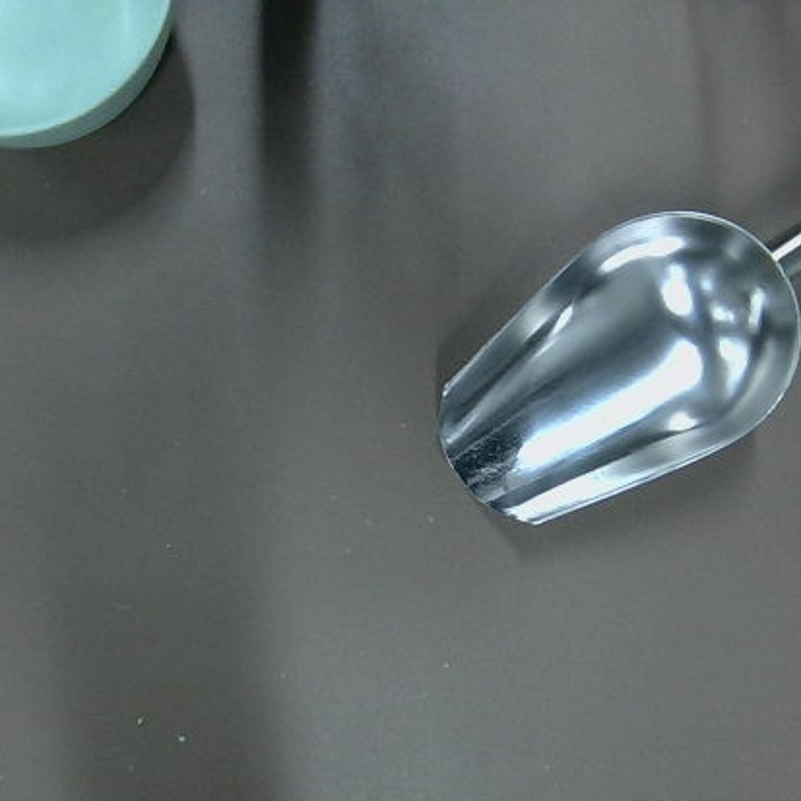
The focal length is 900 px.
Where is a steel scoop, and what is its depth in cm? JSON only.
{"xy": [652, 353], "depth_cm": 36.1}
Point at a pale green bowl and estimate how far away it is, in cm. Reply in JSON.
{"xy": [0, 72], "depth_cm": 38.7}
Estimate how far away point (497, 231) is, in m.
0.39
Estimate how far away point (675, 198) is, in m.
0.39
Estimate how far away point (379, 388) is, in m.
0.39
